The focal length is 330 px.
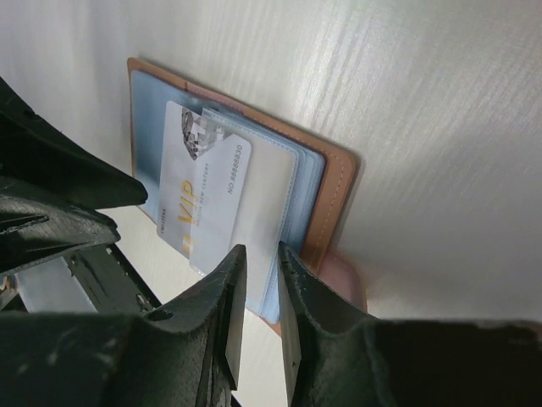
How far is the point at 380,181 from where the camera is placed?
119mm

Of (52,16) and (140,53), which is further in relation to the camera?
(52,16)

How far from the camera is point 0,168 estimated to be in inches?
6.90

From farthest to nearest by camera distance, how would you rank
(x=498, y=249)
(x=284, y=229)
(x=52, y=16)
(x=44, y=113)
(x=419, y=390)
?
(x=44, y=113), (x=52, y=16), (x=284, y=229), (x=498, y=249), (x=419, y=390)

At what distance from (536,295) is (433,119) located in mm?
60

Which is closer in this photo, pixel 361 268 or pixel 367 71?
pixel 367 71

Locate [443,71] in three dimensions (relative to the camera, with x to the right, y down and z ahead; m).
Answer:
(0.051, -0.040, 0.097)

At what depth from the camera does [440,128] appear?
102 mm

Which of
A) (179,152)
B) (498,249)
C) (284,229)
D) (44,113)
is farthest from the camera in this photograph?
(44,113)

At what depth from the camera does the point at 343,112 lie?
0.401 ft

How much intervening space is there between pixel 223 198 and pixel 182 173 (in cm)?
3.6

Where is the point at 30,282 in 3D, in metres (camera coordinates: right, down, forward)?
(-0.497, 0.158, 0.679)

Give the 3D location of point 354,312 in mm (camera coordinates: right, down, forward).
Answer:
(20, 25, 77)

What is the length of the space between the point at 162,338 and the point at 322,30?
11.7cm

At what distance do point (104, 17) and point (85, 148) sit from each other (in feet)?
0.41

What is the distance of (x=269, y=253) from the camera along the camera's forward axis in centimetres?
15.9

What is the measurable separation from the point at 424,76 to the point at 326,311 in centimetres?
7.7

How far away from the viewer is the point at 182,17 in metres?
0.17

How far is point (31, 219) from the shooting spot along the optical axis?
17.4 centimetres

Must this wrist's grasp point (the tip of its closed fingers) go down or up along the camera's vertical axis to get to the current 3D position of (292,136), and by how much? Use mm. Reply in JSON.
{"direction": "up", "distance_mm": 49}

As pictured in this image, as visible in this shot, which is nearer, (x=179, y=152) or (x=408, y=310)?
(x=408, y=310)

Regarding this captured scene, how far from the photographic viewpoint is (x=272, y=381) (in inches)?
7.75

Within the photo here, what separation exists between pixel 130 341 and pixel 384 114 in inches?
4.15

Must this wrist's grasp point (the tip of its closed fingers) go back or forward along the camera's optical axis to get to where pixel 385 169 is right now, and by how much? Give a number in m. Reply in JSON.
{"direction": "back", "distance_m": 0.032}

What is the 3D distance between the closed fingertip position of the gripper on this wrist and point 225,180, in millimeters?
42

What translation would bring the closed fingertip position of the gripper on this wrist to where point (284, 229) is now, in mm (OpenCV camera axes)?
(10, -10, 1)

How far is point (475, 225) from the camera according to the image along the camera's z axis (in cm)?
10.2
